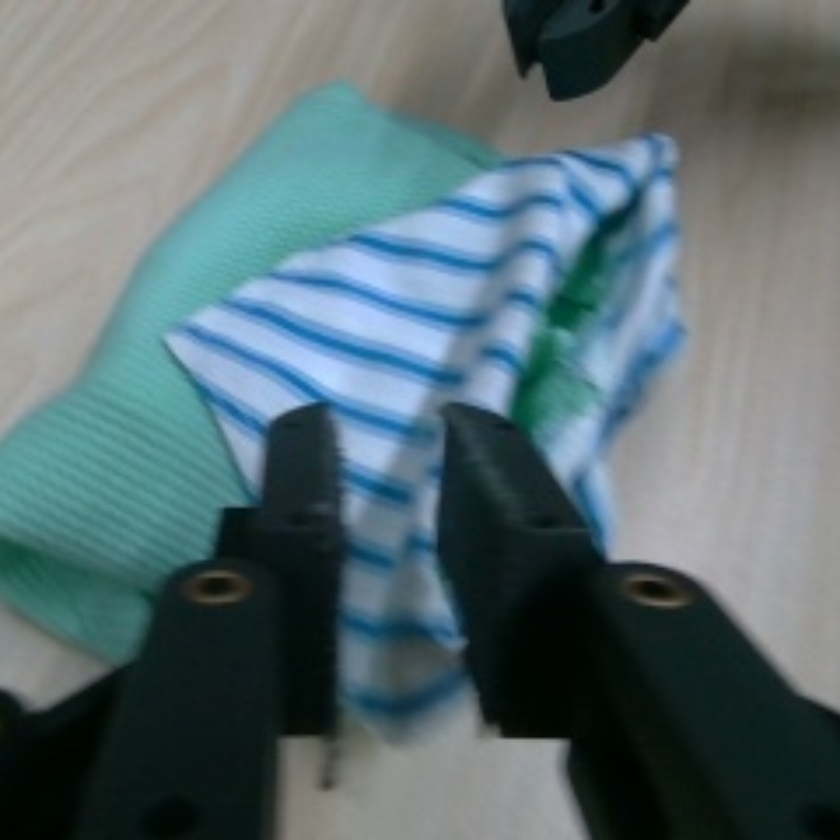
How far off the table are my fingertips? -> 6.3 centimeters
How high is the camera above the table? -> 16.4 centimeters
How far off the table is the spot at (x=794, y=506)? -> 0.0 centimeters
